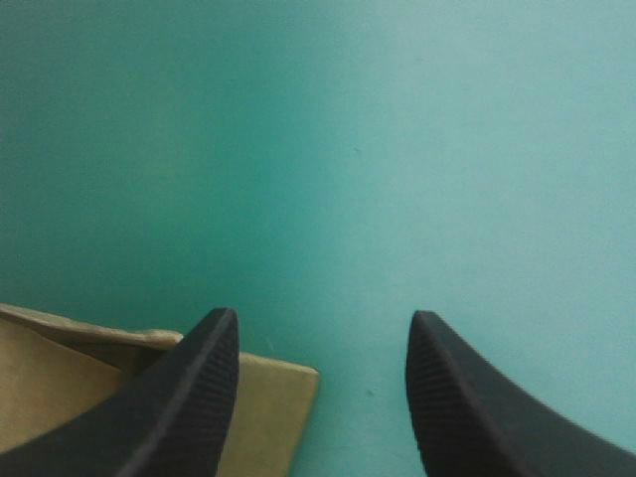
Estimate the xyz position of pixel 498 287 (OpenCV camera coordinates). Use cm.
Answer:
(11.8, 4.7, 32.2)

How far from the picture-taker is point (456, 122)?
1.185 feet

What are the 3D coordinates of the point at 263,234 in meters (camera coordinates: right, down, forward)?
(-0.041, 0.014, 0.374)

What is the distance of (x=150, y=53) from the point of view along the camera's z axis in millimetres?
454

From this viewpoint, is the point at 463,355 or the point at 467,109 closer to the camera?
the point at 463,355

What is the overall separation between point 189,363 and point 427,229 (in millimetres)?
273

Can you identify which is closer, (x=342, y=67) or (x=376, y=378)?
(x=376, y=378)

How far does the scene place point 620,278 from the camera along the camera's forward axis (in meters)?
0.31

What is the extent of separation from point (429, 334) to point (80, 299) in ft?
1.20

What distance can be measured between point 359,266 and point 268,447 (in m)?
0.13

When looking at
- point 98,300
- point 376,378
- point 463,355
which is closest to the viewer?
point 463,355

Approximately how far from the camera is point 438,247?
0.34m

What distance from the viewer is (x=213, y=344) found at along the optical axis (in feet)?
0.32

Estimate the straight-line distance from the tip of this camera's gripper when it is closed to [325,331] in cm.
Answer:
22.3

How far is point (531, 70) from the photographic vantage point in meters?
0.36

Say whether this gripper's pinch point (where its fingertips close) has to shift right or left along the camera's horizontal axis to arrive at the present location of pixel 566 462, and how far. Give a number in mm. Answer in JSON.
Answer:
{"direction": "right", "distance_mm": 30}

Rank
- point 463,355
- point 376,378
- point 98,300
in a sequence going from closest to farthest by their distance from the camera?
point 463,355, point 376,378, point 98,300

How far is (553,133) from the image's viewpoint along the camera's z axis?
0.34 meters

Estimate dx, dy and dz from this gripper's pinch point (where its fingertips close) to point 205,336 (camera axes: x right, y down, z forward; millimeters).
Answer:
(-24, -7, -21)

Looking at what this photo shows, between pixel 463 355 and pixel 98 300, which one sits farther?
pixel 98 300

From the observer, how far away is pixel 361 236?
1.161 ft

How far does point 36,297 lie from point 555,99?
43.0 centimetres

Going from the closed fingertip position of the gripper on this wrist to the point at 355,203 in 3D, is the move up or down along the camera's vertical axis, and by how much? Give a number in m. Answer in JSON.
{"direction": "up", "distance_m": 0.041}

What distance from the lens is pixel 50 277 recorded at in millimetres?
412

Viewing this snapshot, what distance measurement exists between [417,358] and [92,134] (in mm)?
417

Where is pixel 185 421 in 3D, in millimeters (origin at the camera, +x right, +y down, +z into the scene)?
(-21, 34, 80)

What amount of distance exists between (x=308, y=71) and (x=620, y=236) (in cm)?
25.6
